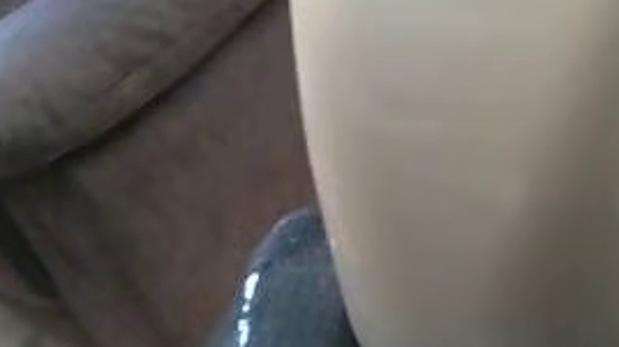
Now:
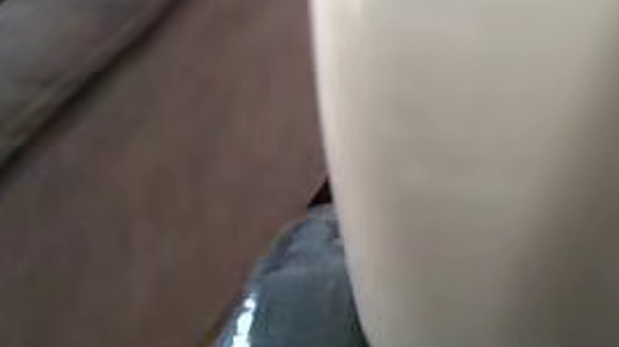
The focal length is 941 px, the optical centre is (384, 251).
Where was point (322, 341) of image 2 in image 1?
on the gripper
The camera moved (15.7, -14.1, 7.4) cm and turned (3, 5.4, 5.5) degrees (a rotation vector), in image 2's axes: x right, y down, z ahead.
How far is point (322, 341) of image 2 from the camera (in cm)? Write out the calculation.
In image 1: it moves with the camera, so can't triangulate
Depth by eye ≈ 6.5 cm
